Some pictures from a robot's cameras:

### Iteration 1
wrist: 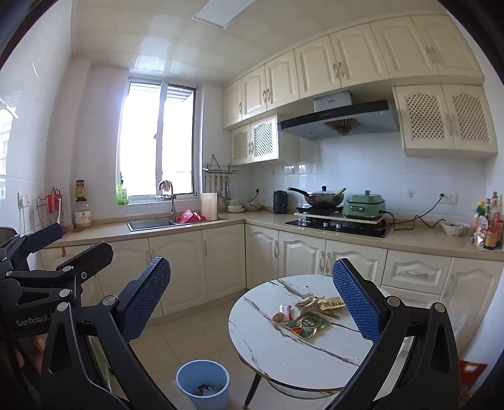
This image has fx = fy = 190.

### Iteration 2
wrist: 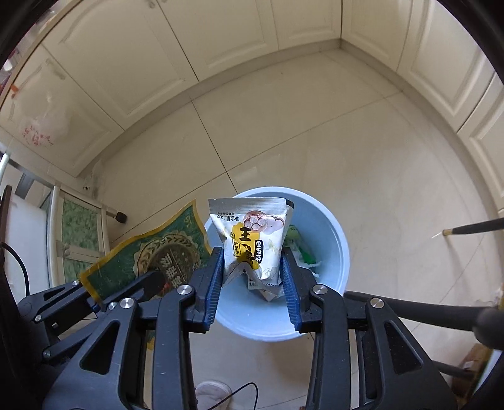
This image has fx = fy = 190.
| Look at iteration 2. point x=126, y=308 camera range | 2.3 inches |
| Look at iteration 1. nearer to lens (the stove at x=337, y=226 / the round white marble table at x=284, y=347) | the round white marble table |
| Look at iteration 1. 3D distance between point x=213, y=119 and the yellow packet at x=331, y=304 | 85.1 inches |
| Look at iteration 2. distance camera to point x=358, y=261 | 19.1 inches |
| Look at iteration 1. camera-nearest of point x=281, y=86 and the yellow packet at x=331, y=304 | the yellow packet at x=331, y=304 |
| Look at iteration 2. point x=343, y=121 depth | 24.9 inches |
